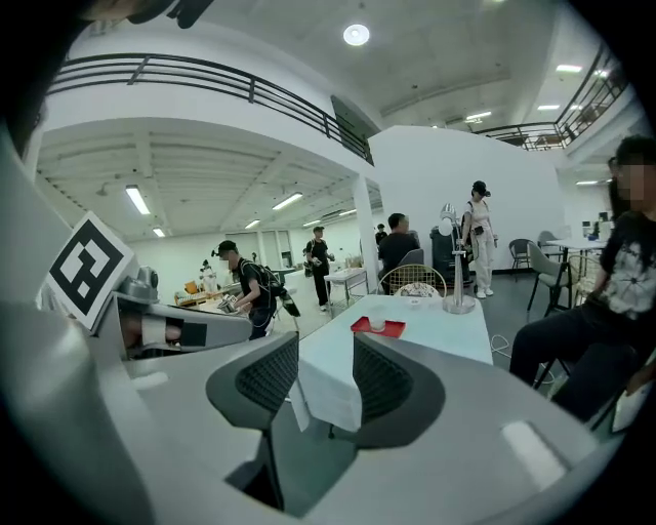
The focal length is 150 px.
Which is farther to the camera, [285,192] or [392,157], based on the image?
[285,192]

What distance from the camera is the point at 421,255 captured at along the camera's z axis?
5.371 feet

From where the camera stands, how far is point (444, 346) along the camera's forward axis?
370 mm

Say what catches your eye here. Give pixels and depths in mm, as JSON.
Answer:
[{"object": "cup", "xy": [378, 323], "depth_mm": 538}]

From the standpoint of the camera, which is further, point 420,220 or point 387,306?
point 420,220

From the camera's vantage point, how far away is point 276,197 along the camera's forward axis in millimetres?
3974

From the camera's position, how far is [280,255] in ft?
20.51

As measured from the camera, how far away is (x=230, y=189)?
290.0cm

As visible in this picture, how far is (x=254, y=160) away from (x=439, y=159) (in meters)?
3.52

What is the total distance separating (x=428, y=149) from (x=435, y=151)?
142 millimetres

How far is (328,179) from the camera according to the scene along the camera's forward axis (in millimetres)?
3550

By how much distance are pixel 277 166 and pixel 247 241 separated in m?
4.62

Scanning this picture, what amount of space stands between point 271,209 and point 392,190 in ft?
12.22

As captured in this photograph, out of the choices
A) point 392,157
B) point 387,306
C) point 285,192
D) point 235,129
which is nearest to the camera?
point 387,306

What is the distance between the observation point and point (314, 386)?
1.423ft

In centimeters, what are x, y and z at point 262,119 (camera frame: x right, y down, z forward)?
(-74.8, -165.5, 139.1)

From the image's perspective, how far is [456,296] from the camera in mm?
546

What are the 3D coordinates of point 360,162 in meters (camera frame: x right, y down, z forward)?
(0.722, -2.058, 2.952)
